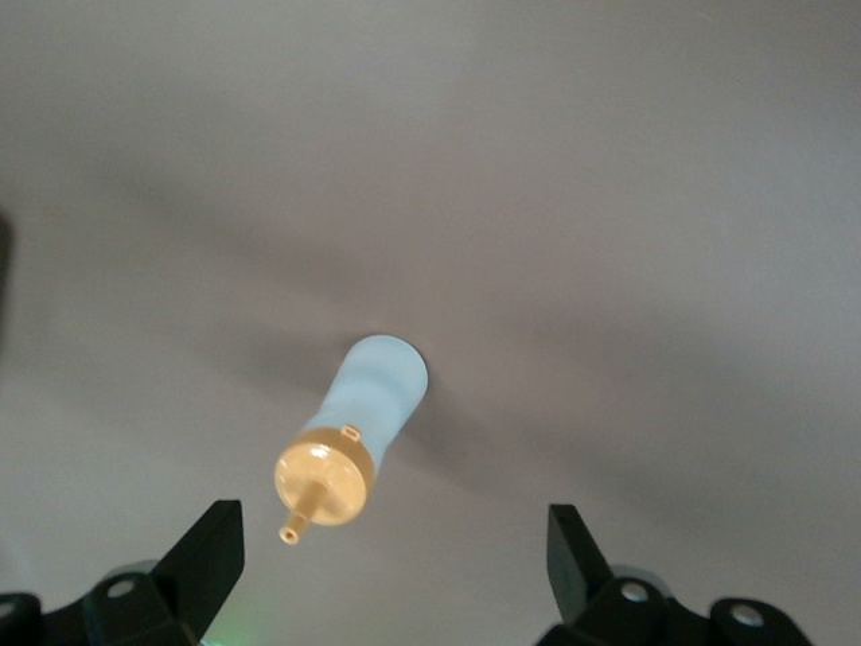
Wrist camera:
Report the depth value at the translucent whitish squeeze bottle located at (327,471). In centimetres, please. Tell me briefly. Somewhere near 27 centimeters.
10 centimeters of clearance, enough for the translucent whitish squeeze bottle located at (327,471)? yes
